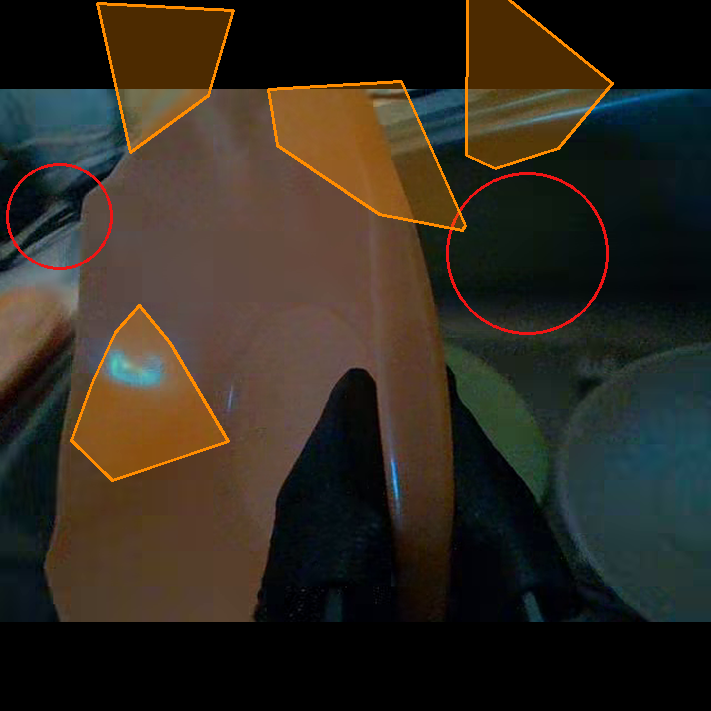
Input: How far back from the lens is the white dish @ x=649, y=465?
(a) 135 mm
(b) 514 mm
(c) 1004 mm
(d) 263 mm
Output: (d)
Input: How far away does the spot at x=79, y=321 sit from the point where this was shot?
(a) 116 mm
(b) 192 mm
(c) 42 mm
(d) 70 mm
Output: (b)
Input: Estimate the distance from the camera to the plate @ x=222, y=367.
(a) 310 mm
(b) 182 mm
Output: (b)
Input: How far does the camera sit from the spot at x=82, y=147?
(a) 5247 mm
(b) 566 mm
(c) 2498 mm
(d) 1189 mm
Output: (b)
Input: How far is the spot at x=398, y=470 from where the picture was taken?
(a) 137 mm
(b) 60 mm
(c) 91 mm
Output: (b)
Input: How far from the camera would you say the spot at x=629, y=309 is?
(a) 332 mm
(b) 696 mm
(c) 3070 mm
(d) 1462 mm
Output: (a)
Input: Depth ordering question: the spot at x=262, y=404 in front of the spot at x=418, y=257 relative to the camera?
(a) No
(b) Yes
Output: (a)
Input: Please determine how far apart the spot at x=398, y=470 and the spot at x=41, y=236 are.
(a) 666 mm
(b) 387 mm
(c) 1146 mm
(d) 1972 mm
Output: (a)
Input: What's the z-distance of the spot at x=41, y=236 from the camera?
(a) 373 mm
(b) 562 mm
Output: (b)
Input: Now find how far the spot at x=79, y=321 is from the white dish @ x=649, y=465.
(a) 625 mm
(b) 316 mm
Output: (b)
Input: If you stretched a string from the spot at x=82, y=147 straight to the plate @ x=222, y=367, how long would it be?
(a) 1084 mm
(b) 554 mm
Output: (b)
